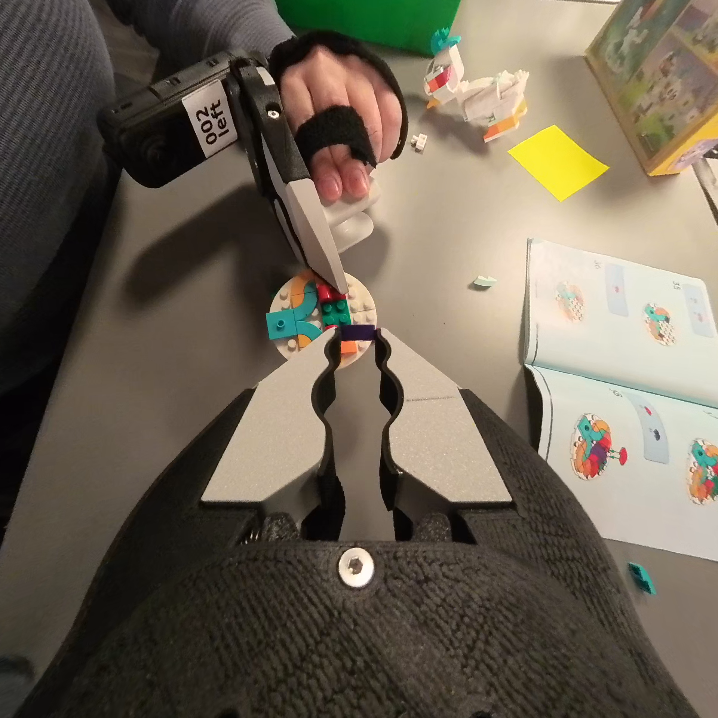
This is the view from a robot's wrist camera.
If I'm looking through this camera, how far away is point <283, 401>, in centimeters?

Roughly 9.1 cm.

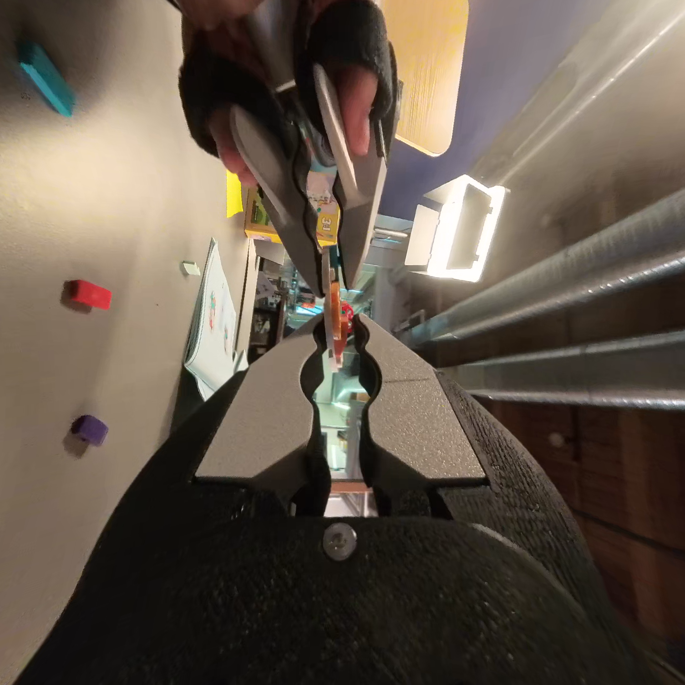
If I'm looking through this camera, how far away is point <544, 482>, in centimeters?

Roughly 6.3 cm.

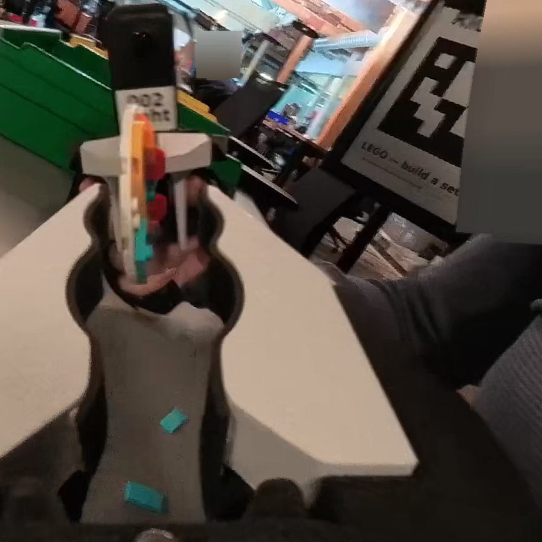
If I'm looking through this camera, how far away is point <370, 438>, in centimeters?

Roughly 7.4 cm.

